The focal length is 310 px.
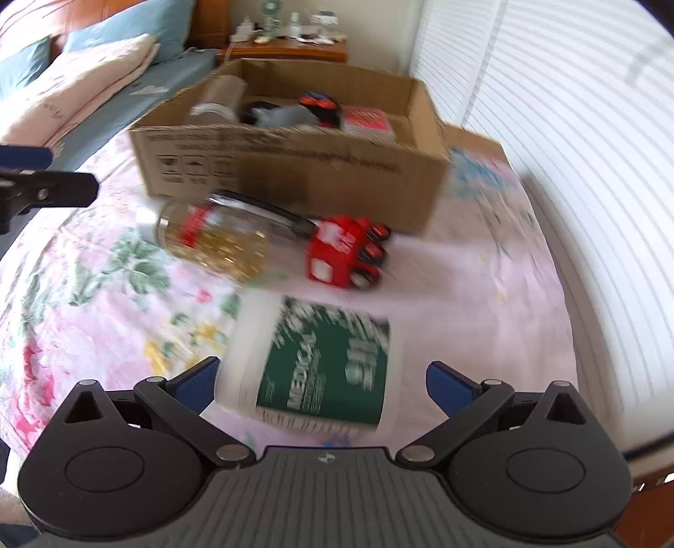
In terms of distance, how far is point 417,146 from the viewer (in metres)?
0.31

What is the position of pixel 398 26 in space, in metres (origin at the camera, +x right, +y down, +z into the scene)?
(0.335, -1.210, 1.033)

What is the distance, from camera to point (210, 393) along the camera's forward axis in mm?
113

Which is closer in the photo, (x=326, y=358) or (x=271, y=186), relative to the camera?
(x=326, y=358)

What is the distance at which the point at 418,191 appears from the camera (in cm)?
21.0

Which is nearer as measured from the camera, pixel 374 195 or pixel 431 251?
pixel 374 195

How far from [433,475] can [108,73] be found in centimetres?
110.6

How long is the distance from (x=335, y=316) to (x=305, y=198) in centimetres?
13.1

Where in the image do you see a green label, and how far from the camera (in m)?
[320, 367], 0.116 m

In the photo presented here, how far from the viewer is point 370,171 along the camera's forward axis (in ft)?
0.67

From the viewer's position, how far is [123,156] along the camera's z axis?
30.1cm

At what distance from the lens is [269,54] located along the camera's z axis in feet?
2.86

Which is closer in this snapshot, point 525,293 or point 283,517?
point 283,517

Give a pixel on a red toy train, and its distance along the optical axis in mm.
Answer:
(345, 249), 199 mm

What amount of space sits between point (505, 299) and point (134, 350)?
0.27 m

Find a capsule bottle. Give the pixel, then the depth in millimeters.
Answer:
(215, 236), 182 millimeters

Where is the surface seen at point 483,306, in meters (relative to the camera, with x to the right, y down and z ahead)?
(0.118, 0.012, 0.214)

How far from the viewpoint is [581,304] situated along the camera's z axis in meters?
0.33

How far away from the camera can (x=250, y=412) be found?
0.355 ft

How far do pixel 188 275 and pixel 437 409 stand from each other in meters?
0.19

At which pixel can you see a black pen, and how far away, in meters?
(269, 211), 0.211 meters
